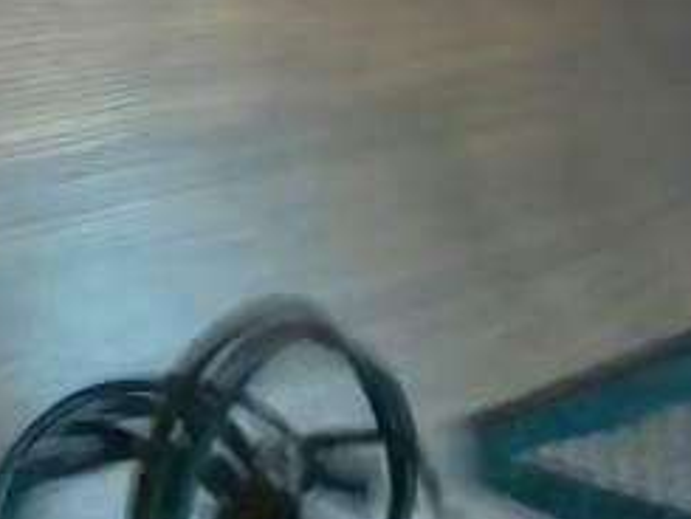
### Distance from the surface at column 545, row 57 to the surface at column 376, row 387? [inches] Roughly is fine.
Approximately 9 inches

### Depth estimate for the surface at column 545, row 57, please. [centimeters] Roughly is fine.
Approximately 53 centimeters

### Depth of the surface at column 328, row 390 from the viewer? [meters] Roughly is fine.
Approximately 0.36 meters

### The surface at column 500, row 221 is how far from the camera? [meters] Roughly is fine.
Approximately 0.47 meters

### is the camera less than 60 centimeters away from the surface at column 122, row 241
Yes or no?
Yes

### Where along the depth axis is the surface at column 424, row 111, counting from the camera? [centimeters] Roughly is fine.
Approximately 44 centimeters

